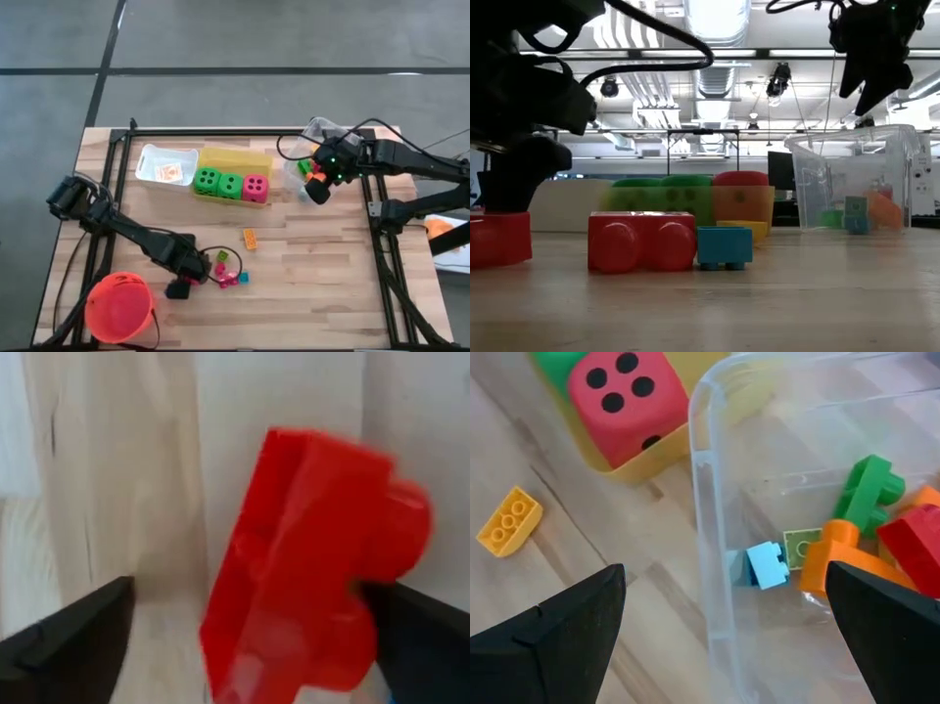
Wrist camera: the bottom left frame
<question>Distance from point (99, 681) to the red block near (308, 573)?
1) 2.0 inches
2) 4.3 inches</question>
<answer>1</answer>
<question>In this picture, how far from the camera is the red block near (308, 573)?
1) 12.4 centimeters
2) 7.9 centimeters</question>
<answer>2</answer>
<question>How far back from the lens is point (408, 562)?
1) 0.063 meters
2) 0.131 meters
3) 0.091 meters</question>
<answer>3</answer>
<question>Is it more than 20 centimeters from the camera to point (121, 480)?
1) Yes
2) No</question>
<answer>2</answer>
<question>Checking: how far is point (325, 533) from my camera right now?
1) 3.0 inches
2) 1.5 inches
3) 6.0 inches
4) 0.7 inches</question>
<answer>1</answer>
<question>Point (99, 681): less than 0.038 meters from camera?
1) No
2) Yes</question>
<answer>1</answer>
